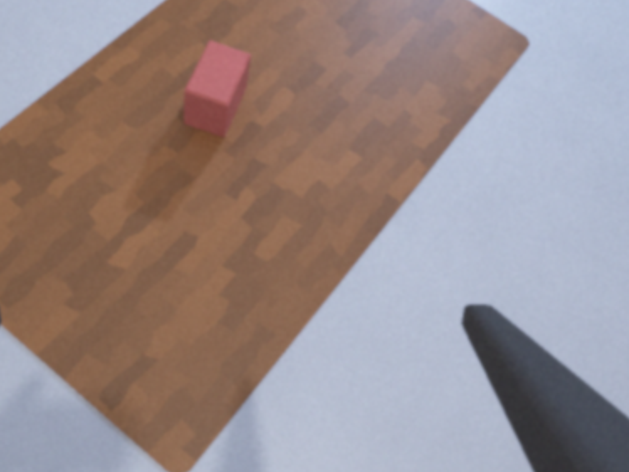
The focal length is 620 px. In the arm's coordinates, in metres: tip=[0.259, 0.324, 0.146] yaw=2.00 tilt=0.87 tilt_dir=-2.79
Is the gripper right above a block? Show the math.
Block: at (216, 88)
Where the gripper would land if lowered vertically: (206, 437)
Offset right in the image ≈ -0.003 m
Offset up in the image ≈ 0.185 m
Image right, in the arm's axes = (cos(yaw), sin(yaw)) = (cos(2.00), sin(2.00)) = (-0.416, 0.909)
Image up, in the arm's axes = (-sin(yaw), cos(yaw)) = (-0.909, -0.416)
Move = offset right × image right + offset up × image up = -0.003 × (-0.416, 0.909) + 0.185 × (-0.909, -0.416) = (-0.167, -0.080) m
New position = tip + move = (0.259, 0.324) + (-0.167, -0.080) = (0.092, 0.244) m
Distance to move = √((-0.167)² + (-0.080)²) = 0.185 m
Lined up (within 0.02 m)? 0.185 ≥ 0.02, so no
